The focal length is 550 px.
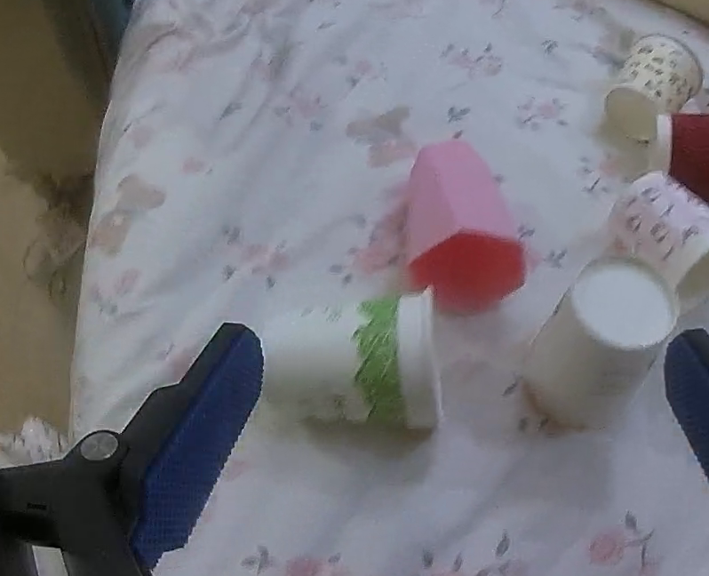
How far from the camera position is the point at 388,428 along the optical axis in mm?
284

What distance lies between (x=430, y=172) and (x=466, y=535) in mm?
204

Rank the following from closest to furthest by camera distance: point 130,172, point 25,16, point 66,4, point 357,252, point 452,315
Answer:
point 452,315 → point 357,252 → point 130,172 → point 66,4 → point 25,16

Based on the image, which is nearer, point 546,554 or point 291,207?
point 546,554

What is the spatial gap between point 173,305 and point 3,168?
111.8cm

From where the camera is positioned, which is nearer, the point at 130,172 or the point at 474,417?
the point at 474,417

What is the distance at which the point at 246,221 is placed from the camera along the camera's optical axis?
35.8cm

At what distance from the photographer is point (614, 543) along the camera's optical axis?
0.772ft

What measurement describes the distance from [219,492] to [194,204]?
187 mm

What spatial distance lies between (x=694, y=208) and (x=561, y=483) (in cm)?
17.2

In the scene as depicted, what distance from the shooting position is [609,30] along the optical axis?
1.463ft

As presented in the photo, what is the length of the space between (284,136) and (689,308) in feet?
1.012

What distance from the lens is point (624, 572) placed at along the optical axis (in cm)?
22.6

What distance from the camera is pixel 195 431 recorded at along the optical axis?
0.096 meters

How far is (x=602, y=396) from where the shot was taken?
9.72 inches

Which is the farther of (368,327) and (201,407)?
(368,327)

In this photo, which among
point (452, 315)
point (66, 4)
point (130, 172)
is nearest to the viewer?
point (452, 315)

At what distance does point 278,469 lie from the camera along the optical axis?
272 mm

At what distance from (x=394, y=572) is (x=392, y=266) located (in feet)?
0.597

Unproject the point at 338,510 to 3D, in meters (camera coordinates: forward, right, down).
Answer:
(0.260, -0.012, 0.112)

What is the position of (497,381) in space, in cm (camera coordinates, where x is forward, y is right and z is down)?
(29.6, 7.8, 5.4)

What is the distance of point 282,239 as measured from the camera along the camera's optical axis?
353mm

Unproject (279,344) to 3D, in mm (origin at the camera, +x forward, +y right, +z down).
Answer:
(258, -36, 27)
